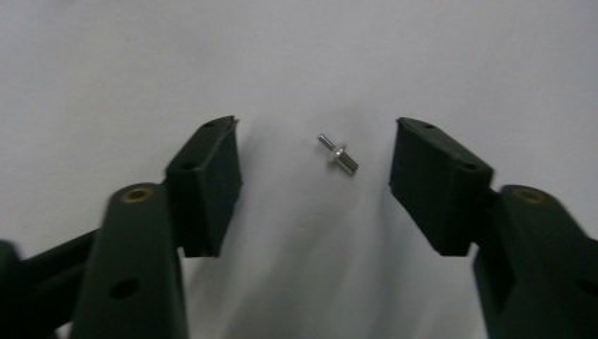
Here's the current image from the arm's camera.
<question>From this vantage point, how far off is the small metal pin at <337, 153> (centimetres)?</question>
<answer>11.9 cm</answer>
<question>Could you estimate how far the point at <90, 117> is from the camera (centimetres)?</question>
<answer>11.0 cm</answer>
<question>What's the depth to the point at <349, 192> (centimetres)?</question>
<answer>11.8 cm</answer>
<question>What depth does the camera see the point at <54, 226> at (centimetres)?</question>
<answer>10.3 cm</answer>
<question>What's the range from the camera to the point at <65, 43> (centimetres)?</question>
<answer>11.3 cm</answer>
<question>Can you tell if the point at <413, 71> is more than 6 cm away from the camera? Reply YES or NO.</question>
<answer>YES</answer>
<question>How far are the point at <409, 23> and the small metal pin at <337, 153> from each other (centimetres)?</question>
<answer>6.7 cm</answer>
